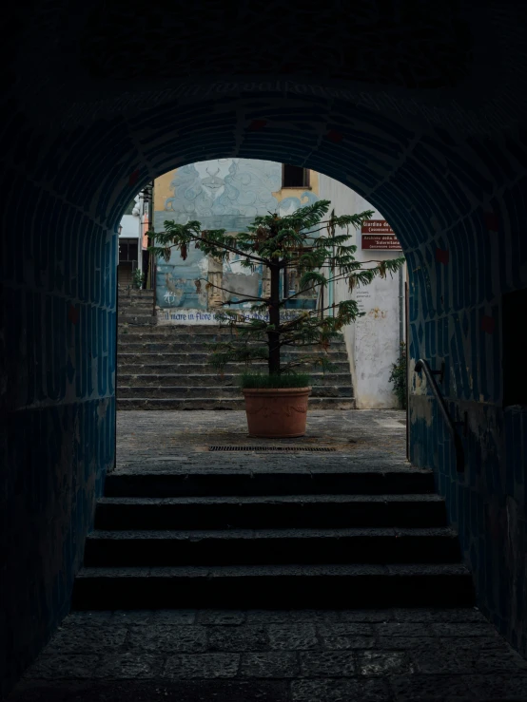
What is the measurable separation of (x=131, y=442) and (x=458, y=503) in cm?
368

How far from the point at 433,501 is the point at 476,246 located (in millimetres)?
1754

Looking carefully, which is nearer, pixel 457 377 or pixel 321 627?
pixel 321 627

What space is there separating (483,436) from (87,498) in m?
2.45

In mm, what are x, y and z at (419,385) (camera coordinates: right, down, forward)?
(1225, 270, 5828)

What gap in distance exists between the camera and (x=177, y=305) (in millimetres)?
17766

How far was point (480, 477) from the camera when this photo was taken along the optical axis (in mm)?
4277

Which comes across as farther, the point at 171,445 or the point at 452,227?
the point at 171,445

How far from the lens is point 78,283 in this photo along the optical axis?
15.1ft

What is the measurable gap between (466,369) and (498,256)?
0.86 m

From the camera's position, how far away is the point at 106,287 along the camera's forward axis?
5406 mm

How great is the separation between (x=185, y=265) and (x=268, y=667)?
15.2m

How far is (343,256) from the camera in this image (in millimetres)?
8273

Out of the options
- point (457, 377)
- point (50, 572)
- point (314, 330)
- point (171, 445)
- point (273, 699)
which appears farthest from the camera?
point (314, 330)

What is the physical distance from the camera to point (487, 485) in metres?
4.16

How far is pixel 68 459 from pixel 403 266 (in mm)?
9713

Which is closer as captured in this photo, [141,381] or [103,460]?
[103,460]

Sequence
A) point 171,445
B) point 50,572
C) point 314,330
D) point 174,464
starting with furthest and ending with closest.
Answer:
point 314,330 > point 171,445 > point 174,464 > point 50,572

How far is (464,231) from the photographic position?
15.1ft

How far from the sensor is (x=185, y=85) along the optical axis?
402 cm

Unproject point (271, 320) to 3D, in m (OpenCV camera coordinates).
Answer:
(0.10, -0.36, 8.82)

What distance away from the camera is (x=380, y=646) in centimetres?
366

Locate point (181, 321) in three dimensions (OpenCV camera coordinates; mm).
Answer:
(-1948, -698, 17516)
